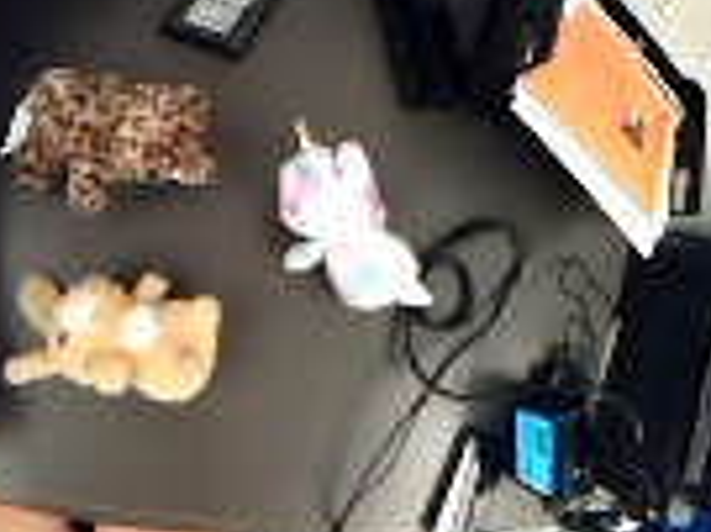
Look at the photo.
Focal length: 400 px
Tell me the distance from the camera to the point at column 502, row 213. Answer in centimetres. Digits only. -> 47.2
What's the range from the camera to the point at column 287, row 271 in centimetres? Digits only. -> 37.9
Figure out whether the point at column 366, row 244 or the point at column 434, row 208 is nearer the camera. -> point at column 366, row 244
What depth does the camera see the point at column 344, row 223 at in centimetres? Digits only. -> 33.3
closer to camera: the point at column 118, row 339 or the point at column 502, row 60? -> point at column 118, row 339
